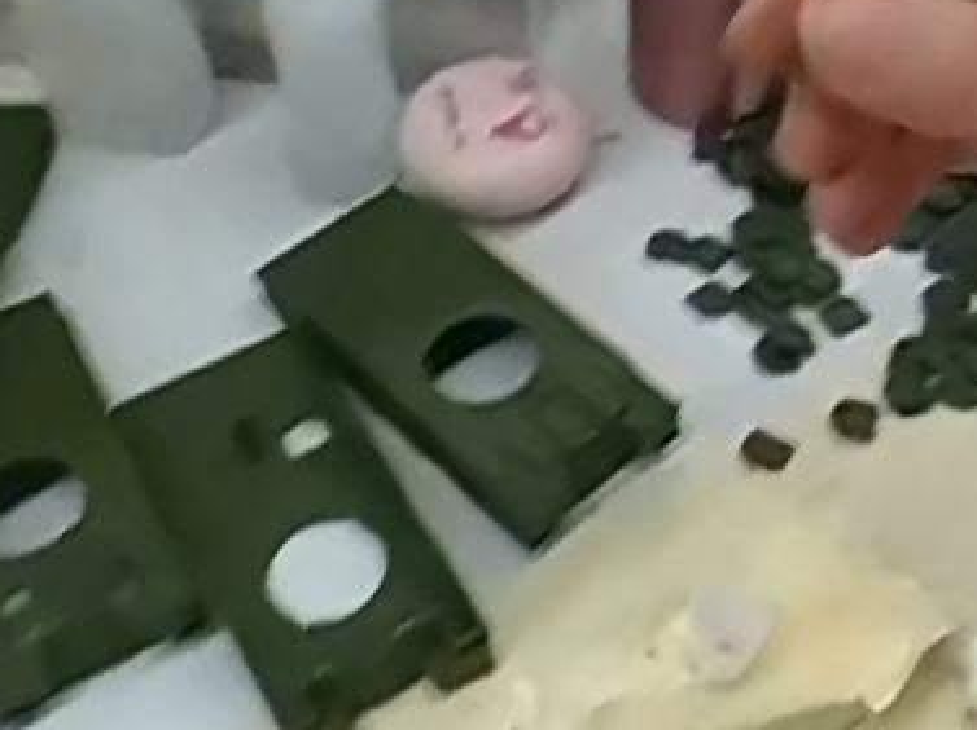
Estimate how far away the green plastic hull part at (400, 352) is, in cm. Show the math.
Edge pixels: (322, 227), (602, 487)
Actual span ≈ 8.9 cm
Apparent span = √((602 - 322)² + (487 - 227)²) = 382 px
Focal length ≈ 1560 px
Depth = focal length × actual span / apparent span = 1560 × 8.9 / 382 = 36.3 cm
